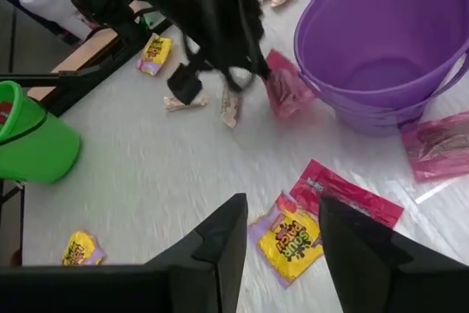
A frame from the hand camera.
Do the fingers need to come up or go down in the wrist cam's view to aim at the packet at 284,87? Up.
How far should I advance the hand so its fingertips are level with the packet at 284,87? 27.7 cm.
